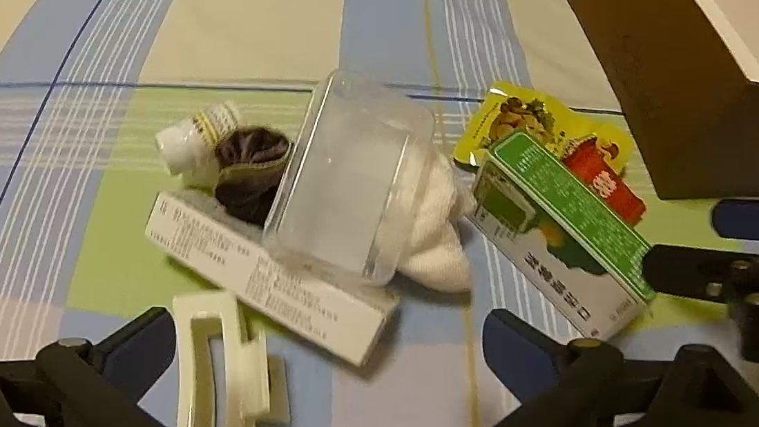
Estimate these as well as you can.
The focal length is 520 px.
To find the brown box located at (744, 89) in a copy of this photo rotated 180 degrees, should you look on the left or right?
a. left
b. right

a.

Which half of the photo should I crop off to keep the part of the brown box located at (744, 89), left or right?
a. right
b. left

b.

